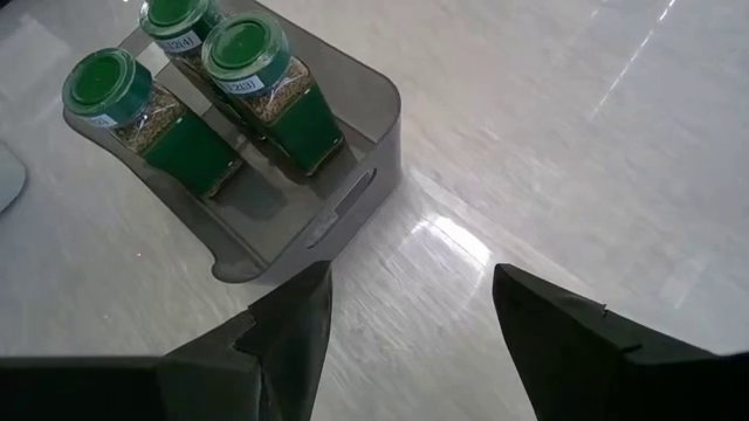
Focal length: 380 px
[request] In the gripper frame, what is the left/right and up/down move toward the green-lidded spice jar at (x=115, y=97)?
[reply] left by 15.1 cm, then up by 4.3 cm
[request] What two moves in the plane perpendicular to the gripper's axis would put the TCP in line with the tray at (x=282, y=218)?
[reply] left by 8.2 cm, then down by 4.9 cm
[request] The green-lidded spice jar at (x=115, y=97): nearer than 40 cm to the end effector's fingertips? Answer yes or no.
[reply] yes
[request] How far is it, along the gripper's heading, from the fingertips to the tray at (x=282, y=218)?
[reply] approx. 17.1 cm
